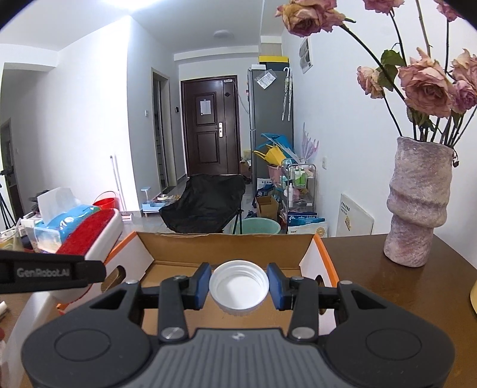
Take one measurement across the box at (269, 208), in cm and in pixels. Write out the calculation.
Physical span ≈ 21.0 cm
Endpoints: (257, 208), (278, 208)
Apparent span = 278 - 257 = 21 px
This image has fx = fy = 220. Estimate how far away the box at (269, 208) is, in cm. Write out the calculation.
Distance from the camera = focal length * physical span / apparent span = 220 * 21.0 / 21 = 220.0 cm
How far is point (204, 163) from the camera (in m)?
4.642
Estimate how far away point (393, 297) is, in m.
0.279
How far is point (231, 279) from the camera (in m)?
0.139
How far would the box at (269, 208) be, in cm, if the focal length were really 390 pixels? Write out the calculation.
Distance from the camera = focal length * physical span / apparent span = 390 * 21.0 / 21 = 390.0 cm
